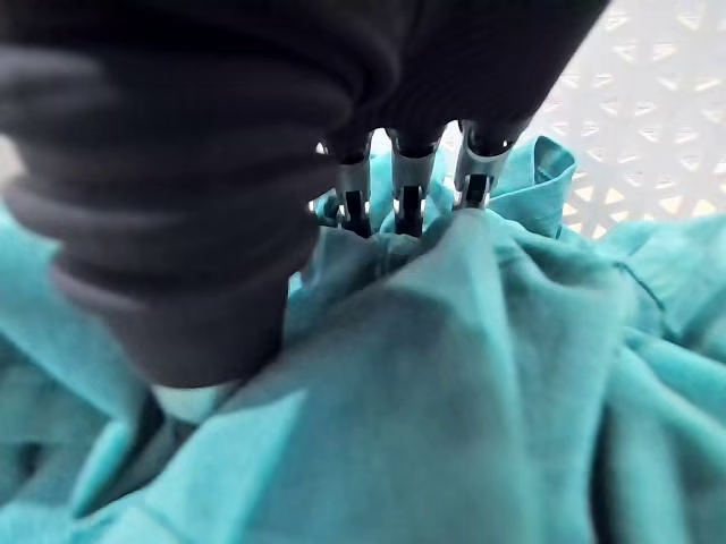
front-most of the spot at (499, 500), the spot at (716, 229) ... The spot at (499, 500).
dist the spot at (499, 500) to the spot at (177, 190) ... 0.081 m.
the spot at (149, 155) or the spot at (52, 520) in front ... The spot at (149, 155).
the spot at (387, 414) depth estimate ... 0.080 m.
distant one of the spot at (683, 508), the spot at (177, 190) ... The spot at (683, 508).
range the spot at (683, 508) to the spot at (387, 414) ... 0.073 m.
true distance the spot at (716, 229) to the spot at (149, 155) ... 0.189 m.
